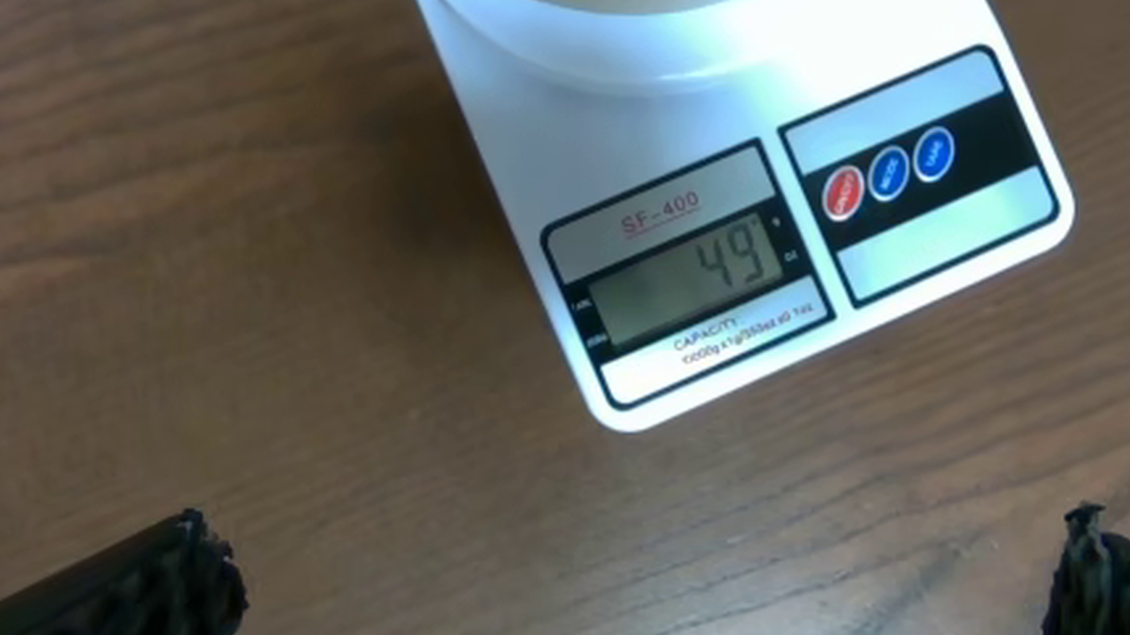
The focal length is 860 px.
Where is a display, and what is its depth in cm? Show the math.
Location: (723, 264)
Opposite edges: (602, 315), (769, 244)
Span in the image = sqrt((769 - 602)**2 + (315 - 244)**2) = 181 px
Physical span ~ 5.1 cm
Depth = focal length * physical span / span in the image = 860 * 5.1 / 181 = 24.2 cm
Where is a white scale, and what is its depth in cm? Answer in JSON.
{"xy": [775, 169], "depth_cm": 24.3}
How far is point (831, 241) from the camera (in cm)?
24.3
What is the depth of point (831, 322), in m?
0.242
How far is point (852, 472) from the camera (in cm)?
25.1
